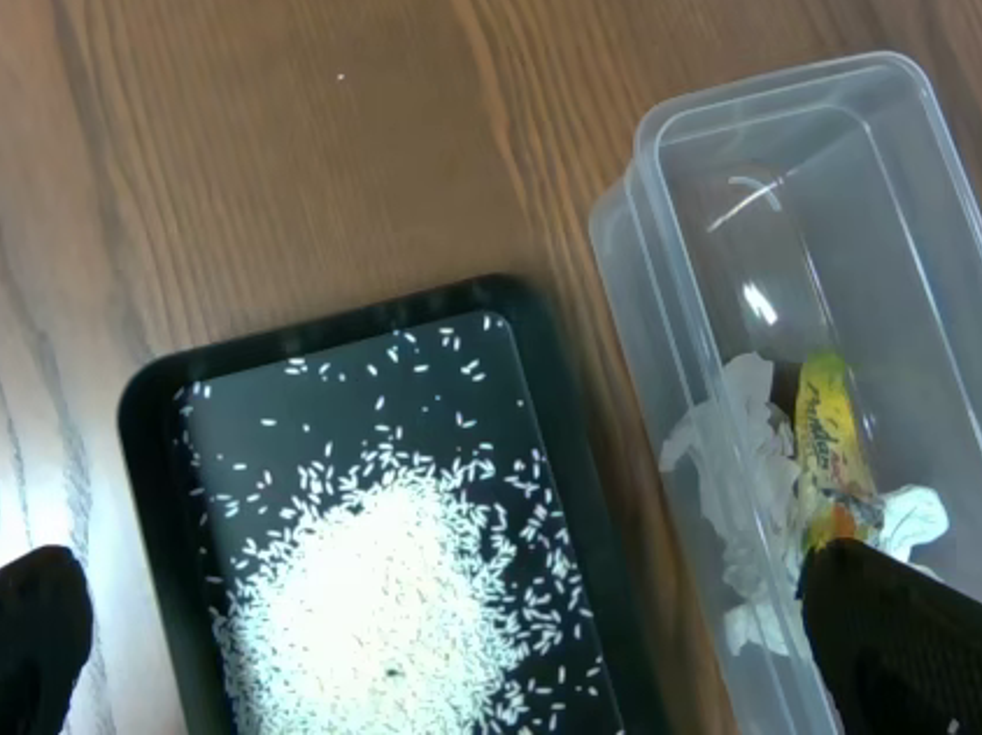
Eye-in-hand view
Left or right of the claw is the black tray at [485, 303]? right
What's the remaining forward stroke to the black tray at [485, 303]? (in cm) Leave out the unit. 26.1
